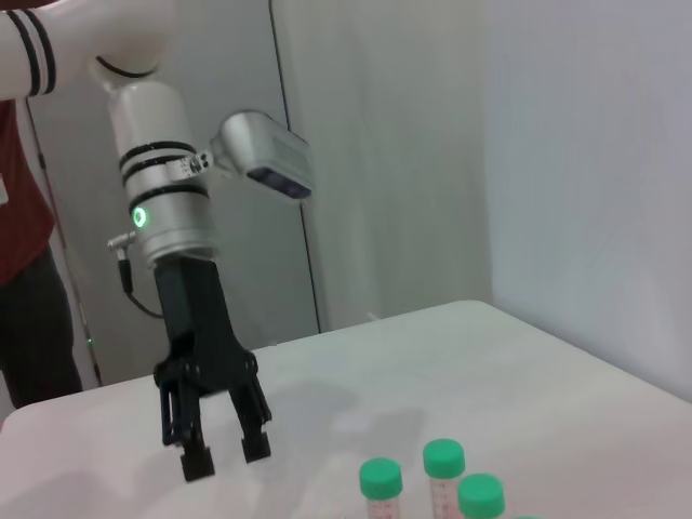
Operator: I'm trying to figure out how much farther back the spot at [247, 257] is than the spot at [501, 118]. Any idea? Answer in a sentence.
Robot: The spot at [247, 257] is more remote from the camera than the spot at [501, 118] by 1076 millimeters.
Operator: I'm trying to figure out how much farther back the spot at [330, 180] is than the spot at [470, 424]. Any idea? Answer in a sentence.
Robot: The spot at [330, 180] is more remote from the camera than the spot at [470, 424] by 1086 millimeters.
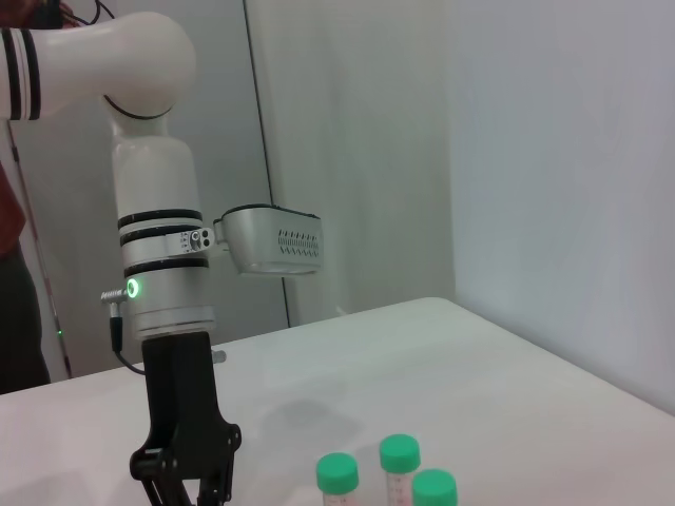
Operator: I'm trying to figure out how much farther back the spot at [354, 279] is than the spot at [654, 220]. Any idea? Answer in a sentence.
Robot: The spot at [354, 279] is more remote from the camera than the spot at [654, 220] by 940 millimeters.
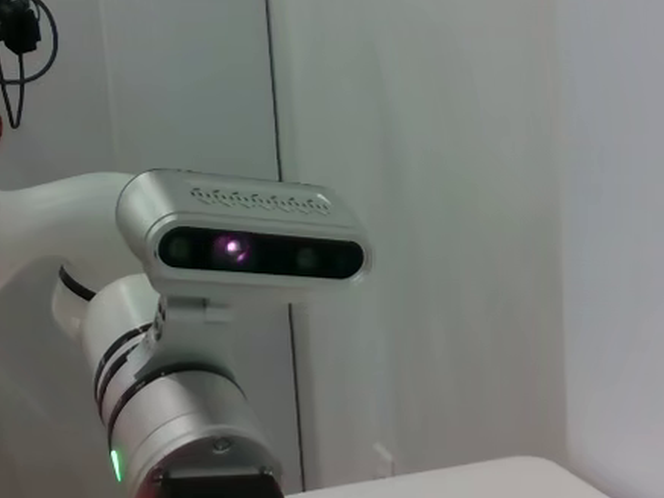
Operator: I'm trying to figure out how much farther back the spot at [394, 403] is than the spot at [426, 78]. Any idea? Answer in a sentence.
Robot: The spot at [394, 403] is more remote from the camera than the spot at [426, 78] by 201 millimeters.
